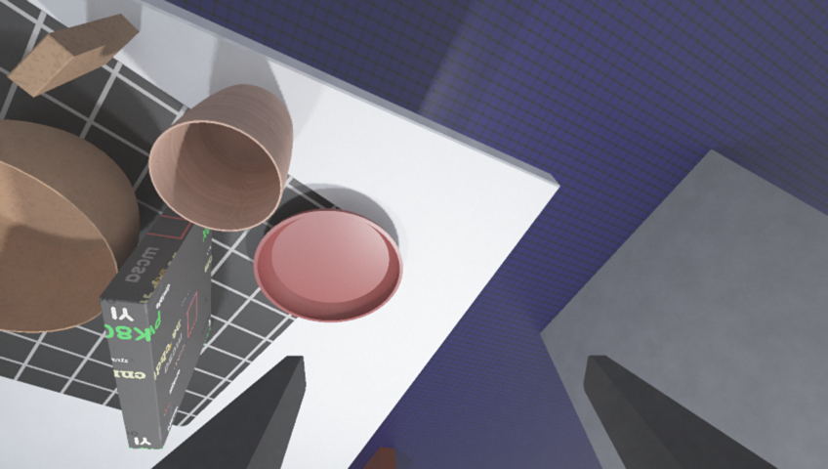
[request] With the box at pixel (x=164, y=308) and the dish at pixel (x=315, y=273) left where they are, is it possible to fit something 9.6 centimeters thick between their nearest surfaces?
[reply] No
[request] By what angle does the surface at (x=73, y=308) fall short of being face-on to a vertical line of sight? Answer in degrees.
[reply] 84
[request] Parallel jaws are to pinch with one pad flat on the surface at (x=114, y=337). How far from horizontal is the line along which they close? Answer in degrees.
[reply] 90
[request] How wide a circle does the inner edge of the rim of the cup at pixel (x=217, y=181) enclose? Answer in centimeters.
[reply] 7.6
